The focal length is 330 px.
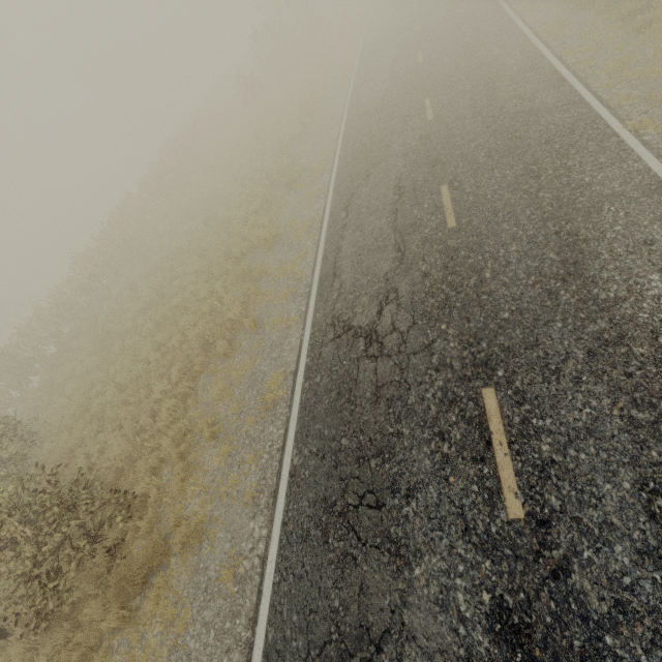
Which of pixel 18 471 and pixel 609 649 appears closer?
pixel 609 649

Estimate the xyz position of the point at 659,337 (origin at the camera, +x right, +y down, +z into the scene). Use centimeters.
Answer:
(446, 9, 449)

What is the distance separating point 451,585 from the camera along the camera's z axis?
157 inches

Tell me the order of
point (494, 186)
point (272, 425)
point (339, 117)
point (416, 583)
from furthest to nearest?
point (339, 117) → point (494, 186) → point (272, 425) → point (416, 583)

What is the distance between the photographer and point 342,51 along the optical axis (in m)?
23.3

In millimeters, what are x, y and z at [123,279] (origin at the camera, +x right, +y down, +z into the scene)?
(-9736, -2404, 15539)

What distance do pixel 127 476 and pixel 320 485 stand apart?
5.97 meters

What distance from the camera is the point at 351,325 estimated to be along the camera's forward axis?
7324 mm

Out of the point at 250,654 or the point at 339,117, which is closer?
the point at 250,654

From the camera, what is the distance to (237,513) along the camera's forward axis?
620 cm

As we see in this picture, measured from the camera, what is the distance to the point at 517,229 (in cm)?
666

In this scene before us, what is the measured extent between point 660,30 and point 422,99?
633cm

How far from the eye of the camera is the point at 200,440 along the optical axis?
306 inches

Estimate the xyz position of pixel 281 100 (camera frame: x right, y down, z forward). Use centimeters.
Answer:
(-338, -1583, 2277)

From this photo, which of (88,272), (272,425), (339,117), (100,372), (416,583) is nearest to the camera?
(416,583)

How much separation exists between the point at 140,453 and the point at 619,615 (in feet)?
30.4

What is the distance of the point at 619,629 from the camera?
127 inches

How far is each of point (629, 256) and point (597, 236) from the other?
65 centimetres

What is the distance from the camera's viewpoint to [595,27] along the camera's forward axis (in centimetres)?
997

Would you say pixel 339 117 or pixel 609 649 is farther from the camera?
pixel 339 117
